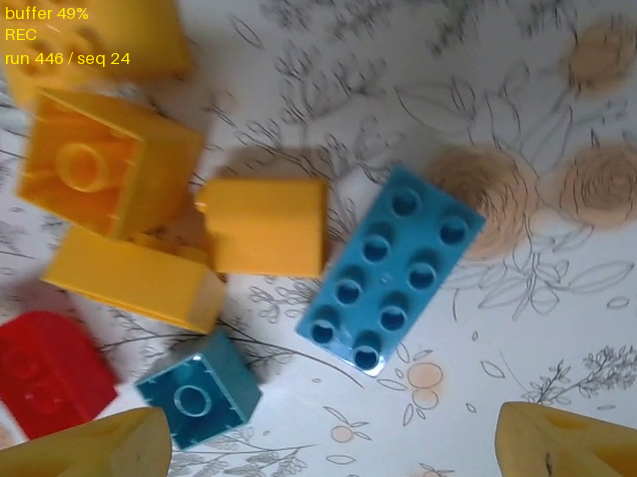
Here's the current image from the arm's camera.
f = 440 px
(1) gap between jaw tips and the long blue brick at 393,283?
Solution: approx. 5.5 cm
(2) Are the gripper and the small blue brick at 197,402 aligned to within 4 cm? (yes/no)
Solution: no
